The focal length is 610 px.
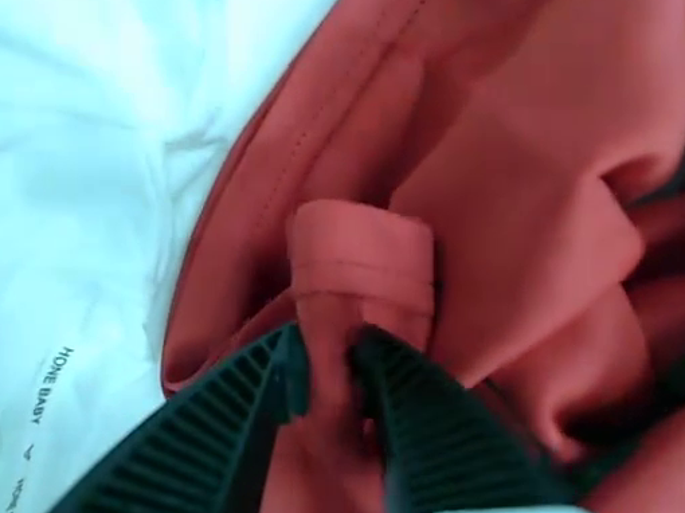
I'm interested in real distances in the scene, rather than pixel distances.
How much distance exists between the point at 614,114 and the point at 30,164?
0.135 meters

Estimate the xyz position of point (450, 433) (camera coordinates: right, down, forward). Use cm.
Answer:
(1.7, 2.8, 9.6)

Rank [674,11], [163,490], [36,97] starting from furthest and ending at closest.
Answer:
1. [36,97]
2. [674,11]
3. [163,490]

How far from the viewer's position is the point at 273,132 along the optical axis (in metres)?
0.161

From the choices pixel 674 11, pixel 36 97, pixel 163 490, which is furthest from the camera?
pixel 36 97

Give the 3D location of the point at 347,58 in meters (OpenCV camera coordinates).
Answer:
(0.001, -0.051, 0.155)

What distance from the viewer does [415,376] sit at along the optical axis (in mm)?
111

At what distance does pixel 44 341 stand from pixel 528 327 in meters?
0.133

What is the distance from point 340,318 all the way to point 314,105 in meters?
0.059

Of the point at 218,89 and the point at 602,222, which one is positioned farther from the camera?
the point at 218,89

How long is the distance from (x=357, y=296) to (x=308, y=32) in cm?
7.1

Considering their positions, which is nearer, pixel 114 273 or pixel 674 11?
pixel 674 11

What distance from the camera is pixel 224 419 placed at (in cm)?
10.1

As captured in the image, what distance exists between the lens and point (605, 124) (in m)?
0.122

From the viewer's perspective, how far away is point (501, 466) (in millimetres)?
89

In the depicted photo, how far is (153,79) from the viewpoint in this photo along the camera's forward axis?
0.140 metres

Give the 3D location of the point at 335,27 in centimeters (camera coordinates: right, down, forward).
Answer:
(-0.2, -5.7, 15.3)

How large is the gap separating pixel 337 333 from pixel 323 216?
0.085 feet

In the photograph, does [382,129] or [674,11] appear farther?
[382,129]

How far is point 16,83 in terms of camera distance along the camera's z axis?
141 millimetres

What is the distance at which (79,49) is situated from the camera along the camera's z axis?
0.135 meters

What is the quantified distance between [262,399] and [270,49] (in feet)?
0.308

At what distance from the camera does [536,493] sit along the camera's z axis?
3.30 inches
